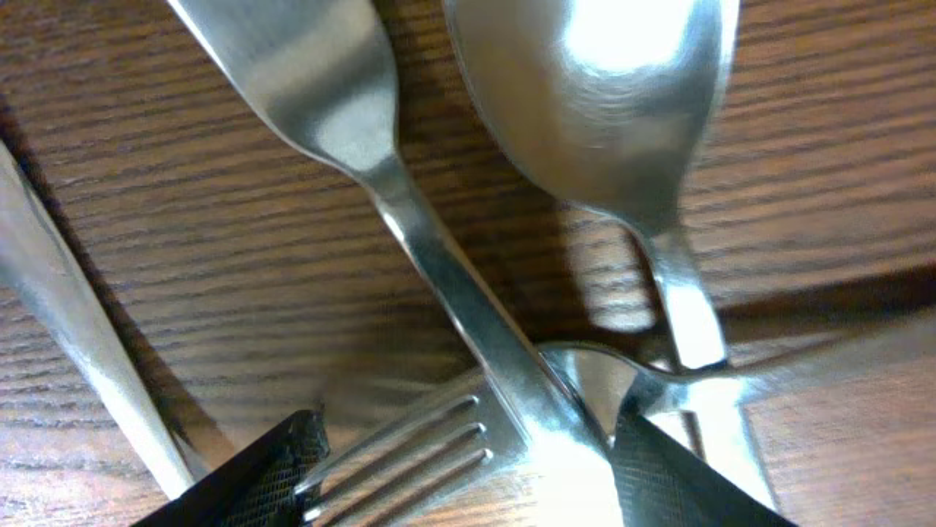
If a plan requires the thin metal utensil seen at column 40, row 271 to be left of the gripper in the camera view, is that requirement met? Yes
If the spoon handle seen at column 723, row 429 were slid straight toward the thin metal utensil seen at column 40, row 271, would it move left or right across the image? Left
